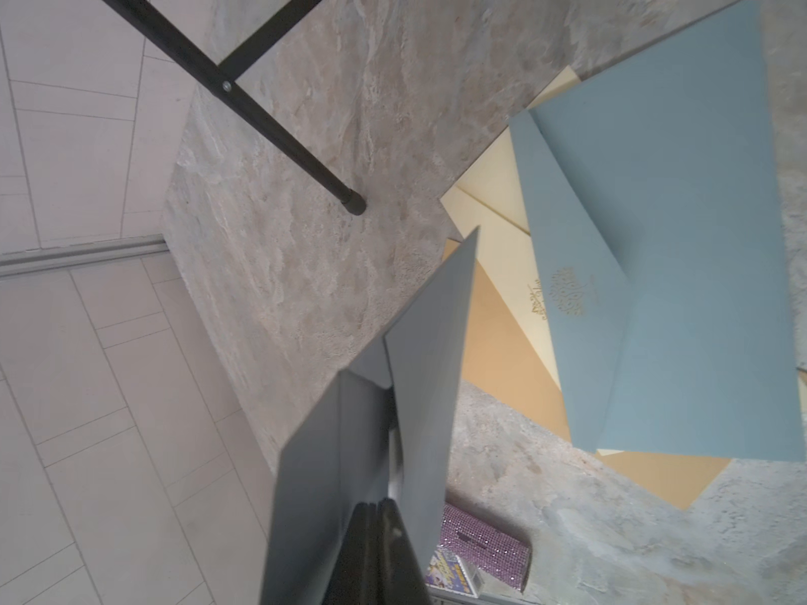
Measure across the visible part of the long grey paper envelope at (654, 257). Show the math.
True size: about 22.8 cm
Opposite edges: (633, 56), (676, 453)
Apparent size = sqrt((676 - 633)^2 + (453 - 56)^2) = 399 px
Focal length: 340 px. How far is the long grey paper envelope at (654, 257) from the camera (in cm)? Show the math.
Distance = focal length * true size / apparent size = 340 * 22.8 / 399 = 19.4 cm
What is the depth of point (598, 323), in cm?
23.3
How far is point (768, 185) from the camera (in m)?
0.168
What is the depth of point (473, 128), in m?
0.253
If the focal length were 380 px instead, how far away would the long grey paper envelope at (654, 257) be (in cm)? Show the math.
Distance = focal length * true size / apparent size = 380 * 22.8 / 399 = 21.7 cm
